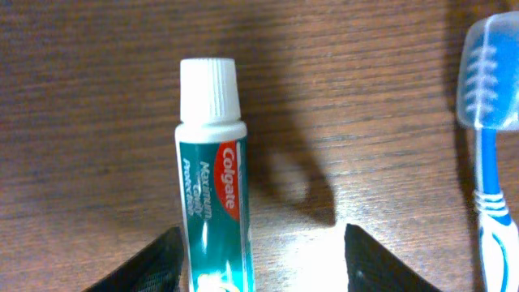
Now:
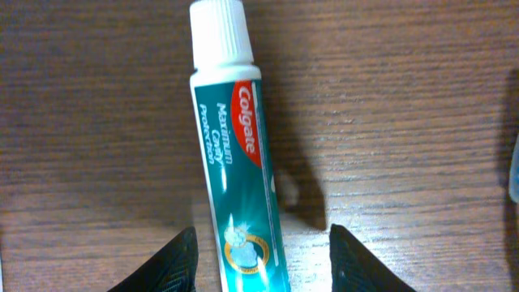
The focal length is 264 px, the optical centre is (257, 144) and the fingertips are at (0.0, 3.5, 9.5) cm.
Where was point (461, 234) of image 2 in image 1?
[414, 165]
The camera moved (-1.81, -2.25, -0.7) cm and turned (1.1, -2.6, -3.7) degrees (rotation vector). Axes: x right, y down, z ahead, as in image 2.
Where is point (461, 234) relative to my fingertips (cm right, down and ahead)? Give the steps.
Same point in image 1: (414, 165)
Lens distortion: small
With the camera's turn undone = (414, 165) rotated by (-1.1, 2.6, 3.7) degrees = (429, 182)
Parallax in y = 182 - 234 = -52 px
Pixels from centre = 182 - 144 = 38 px
Depth = (focal length × move down - pixels from centre × move ahead) / parallax = (264 × (-2.25) - 38 × (-0.7)) / (-52) = (-594 - (-26.6)) / (-52) = -567.4 / (-52) = 10.9 cm
Right of the camera ≈ 8.6 cm
Down from the camera ≈ 3.8 cm
From the fingertips = (right, down, depth) - fingertips = (8.6, 3.8, 10.9) - (0.0, 3.5, 9.5) = (8.6, 0.3, 1.4) cm
Between the fingers? no
